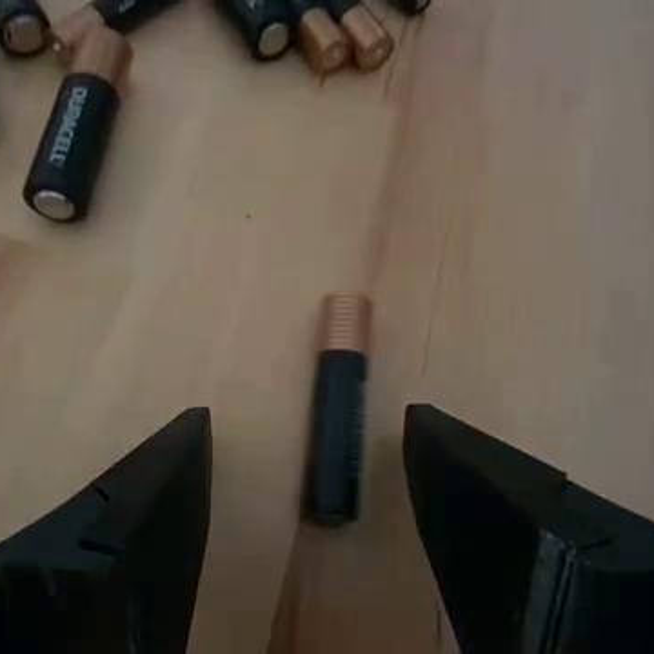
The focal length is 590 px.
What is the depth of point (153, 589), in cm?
6.8
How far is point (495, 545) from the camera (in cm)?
7.2
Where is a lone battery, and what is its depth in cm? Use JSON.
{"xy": [338, 416], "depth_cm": 10.8}
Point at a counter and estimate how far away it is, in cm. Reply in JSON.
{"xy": [605, 273], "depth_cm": 13.0}
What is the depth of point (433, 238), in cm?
13.2
